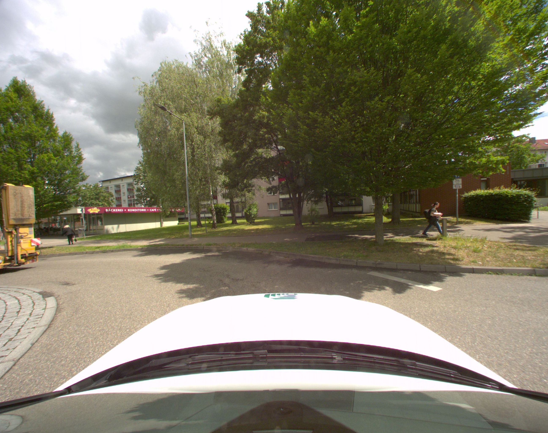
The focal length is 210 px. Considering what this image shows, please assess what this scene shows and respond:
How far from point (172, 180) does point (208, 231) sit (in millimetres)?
5231

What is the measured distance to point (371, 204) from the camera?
3016cm

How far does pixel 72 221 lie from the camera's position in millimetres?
29123

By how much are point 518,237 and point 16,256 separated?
1912 centimetres

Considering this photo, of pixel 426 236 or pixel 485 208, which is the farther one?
pixel 485 208

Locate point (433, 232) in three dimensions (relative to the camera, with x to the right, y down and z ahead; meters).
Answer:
(7.62, 0.73, 9.65)

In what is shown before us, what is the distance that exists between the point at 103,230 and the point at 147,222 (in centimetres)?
565

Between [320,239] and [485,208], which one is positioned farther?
[485,208]

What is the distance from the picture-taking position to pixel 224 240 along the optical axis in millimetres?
12362

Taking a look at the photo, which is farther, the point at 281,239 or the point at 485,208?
the point at 485,208

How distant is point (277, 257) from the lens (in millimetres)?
7536

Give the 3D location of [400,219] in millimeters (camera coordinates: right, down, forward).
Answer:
(10195, 197, 16394)

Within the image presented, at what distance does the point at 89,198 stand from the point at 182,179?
62673 millimetres

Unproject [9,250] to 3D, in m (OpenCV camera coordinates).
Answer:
(-10.83, 1.37, 8.66)

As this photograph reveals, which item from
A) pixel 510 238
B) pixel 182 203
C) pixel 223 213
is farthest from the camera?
pixel 223 213

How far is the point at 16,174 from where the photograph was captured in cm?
1198

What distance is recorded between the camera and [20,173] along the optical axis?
12180 millimetres

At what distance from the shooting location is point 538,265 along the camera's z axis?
436 cm

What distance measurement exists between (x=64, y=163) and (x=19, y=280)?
9.95 metres

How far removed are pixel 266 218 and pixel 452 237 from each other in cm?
2759

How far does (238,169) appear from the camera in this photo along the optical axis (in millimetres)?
12361

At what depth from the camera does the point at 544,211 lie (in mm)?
13782

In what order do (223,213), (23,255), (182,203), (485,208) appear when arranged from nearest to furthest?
(23,255) → (485,208) → (182,203) → (223,213)
